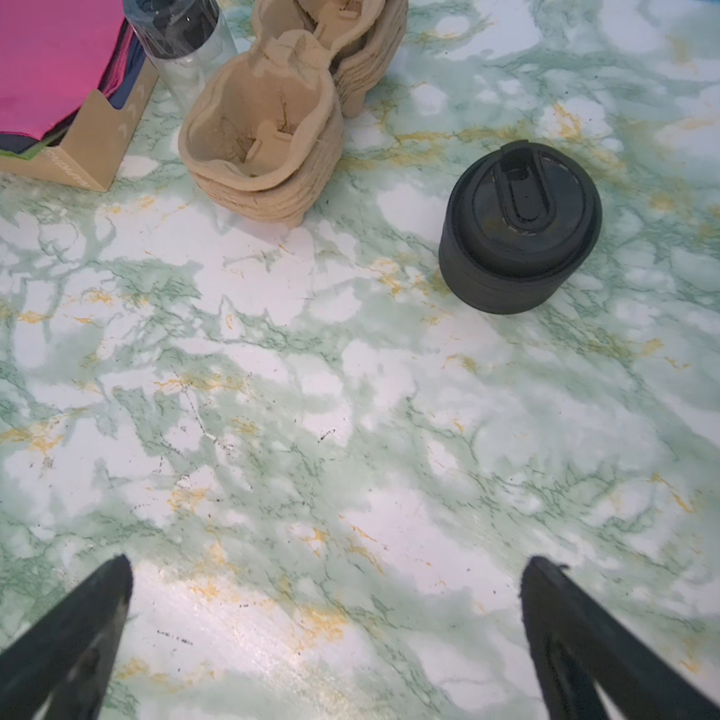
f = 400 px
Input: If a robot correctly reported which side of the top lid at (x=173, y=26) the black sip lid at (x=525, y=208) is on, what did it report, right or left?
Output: right
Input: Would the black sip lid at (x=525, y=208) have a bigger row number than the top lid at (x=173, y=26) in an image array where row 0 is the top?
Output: yes
